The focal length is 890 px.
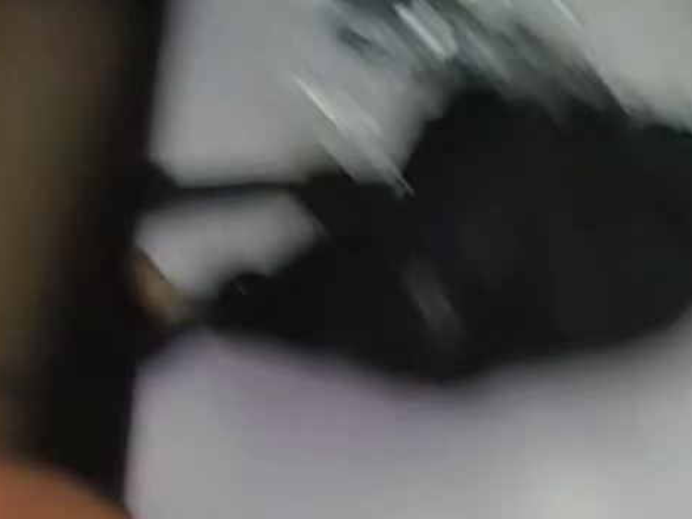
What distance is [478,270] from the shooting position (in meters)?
0.358

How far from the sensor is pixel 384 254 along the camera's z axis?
37.4 cm

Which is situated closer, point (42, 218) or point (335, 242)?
point (335, 242)

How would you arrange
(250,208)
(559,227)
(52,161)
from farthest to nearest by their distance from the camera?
(52,161), (250,208), (559,227)

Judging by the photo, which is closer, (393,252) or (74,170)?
(393,252)

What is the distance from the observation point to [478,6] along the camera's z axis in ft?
1.914

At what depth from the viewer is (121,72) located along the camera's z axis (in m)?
1.506

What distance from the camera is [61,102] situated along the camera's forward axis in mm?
1574

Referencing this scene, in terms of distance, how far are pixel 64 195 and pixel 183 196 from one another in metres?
1.306

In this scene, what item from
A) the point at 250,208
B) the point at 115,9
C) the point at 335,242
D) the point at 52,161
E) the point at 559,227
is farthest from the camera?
the point at 52,161

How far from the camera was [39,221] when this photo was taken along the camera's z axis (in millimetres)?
1738

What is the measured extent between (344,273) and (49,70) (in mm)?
1320

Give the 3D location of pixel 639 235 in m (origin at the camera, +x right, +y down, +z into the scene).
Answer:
(0.116, -0.010, 0.353)

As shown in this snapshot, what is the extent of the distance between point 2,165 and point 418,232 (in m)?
1.460

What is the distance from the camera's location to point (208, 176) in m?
0.496

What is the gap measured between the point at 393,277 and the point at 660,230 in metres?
0.108

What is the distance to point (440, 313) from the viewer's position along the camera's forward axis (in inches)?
14.40

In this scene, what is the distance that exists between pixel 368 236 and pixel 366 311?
0.032 m

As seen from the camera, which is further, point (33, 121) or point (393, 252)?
point (33, 121)

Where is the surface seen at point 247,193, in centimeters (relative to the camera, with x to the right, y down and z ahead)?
(-5.4, -3.6, 49.1)

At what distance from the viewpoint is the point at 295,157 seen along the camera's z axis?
48.0 centimetres

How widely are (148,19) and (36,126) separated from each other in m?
0.328

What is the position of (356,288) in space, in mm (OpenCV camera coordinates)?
(4, 12, 375)
